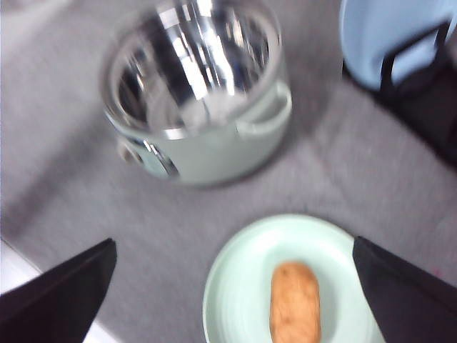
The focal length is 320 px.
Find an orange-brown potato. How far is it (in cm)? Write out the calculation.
Location: (294, 310)
Opposite edges: (271, 302), (318, 302)
Size in the image = 318 − 271 = 47 px
True size ≈ 4.6 cm
Depth = focal length × true size / size in the image = 320 × 4.6 / 47 = 31.3 cm
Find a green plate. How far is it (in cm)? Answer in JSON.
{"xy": [238, 282], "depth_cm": 38.5}
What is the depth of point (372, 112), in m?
0.474
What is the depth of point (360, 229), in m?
0.396
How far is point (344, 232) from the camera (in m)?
0.373
